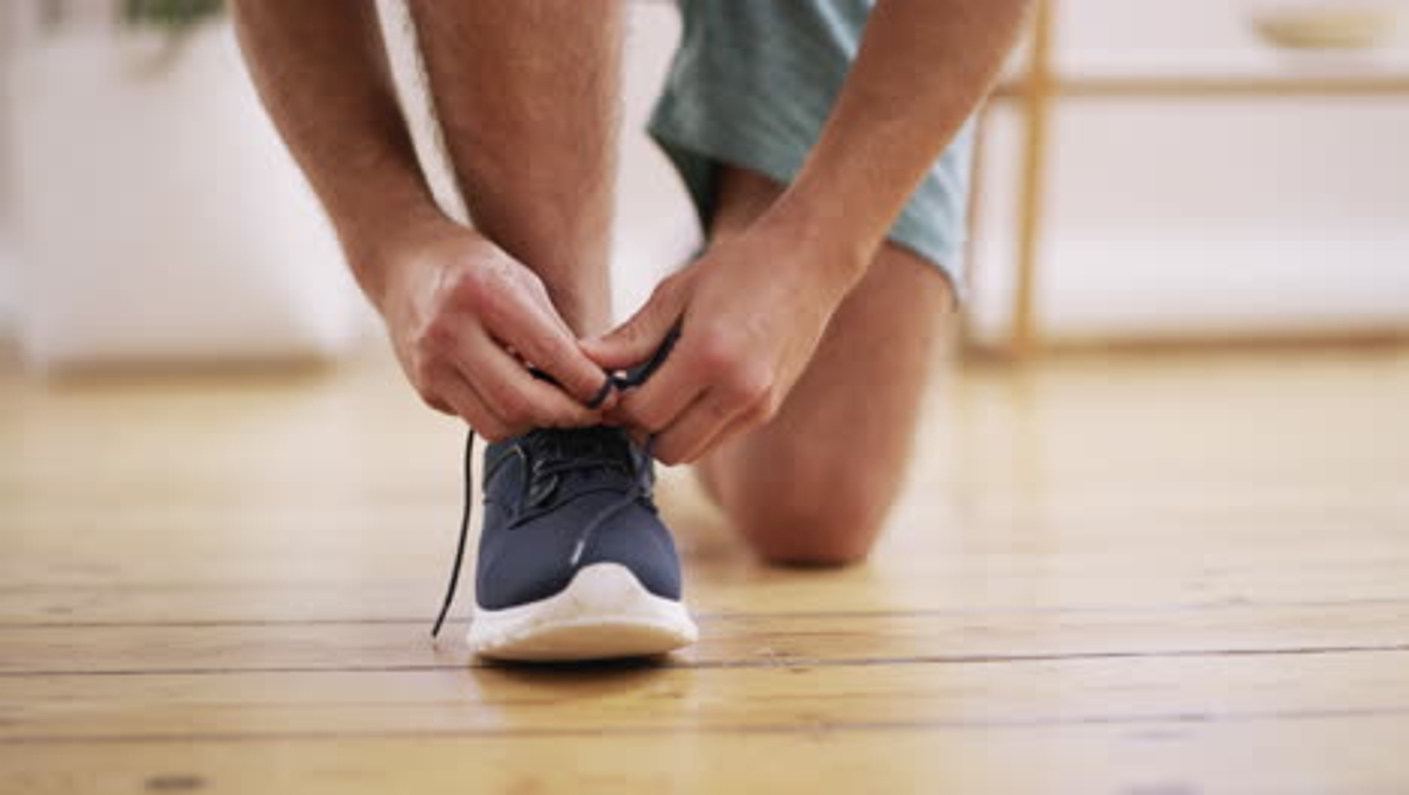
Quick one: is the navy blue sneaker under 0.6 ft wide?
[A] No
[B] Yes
[B] Yes
